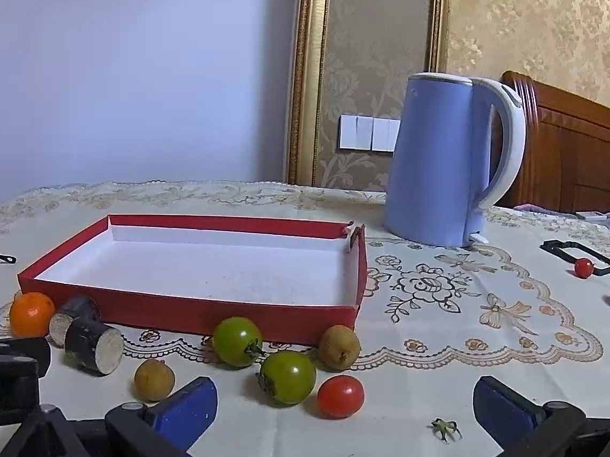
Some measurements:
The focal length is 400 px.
**Question:** Which lies at a shorter distance from the camera: the kettle at 449,159 or the small brownish fruit at 153,380?
**Answer:** Pretty sure it's the small brownish fruit.

**Question:** Teleop here, how wide is the red tomato at 341,396 so I can set the jaws, in m? No need to be exact.
**Answer:** Probably around 0.03 m.

